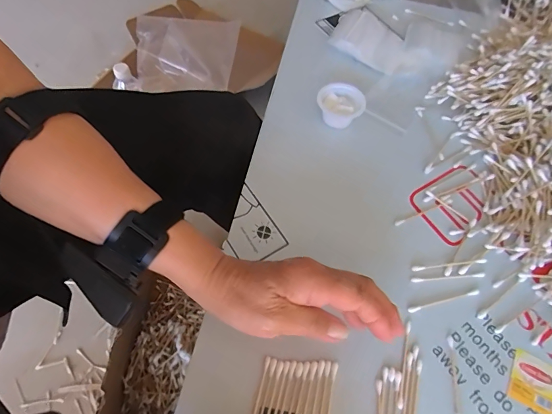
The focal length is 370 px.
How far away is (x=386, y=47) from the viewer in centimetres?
48.7

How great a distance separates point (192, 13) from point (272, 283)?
1.175m

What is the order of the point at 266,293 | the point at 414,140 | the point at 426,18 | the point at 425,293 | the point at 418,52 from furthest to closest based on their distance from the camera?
the point at 426,18 > the point at 418,52 > the point at 414,140 > the point at 425,293 > the point at 266,293

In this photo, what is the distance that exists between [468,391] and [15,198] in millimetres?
384

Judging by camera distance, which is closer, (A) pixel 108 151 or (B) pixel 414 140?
(A) pixel 108 151

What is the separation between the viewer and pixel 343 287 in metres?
0.262

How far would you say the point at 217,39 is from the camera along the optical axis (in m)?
0.974

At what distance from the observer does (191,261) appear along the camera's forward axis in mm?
269

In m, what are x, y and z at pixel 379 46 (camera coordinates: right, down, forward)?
(0.134, -0.208, 0.487)

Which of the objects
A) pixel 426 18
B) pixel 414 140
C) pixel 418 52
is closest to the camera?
pixel 414 140

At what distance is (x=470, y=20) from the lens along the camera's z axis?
0.545 meters

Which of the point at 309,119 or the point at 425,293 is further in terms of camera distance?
the point at 309,119

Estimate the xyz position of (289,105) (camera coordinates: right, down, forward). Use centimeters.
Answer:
(1.6, -12.4, 45.5)

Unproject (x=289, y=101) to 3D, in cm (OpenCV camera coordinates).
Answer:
(1.6, -12.9, 45.8)

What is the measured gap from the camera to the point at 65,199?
0.255 m

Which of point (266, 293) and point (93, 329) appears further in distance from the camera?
point (93, 329)

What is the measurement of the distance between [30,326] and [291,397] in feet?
2.129

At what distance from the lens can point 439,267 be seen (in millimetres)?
361

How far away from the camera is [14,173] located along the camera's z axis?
0.247m

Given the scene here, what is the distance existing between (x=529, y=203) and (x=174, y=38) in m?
0.915

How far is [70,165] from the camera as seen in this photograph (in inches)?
9.86

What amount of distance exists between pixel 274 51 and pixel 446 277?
100.2cm

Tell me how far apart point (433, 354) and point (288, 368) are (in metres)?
0.126
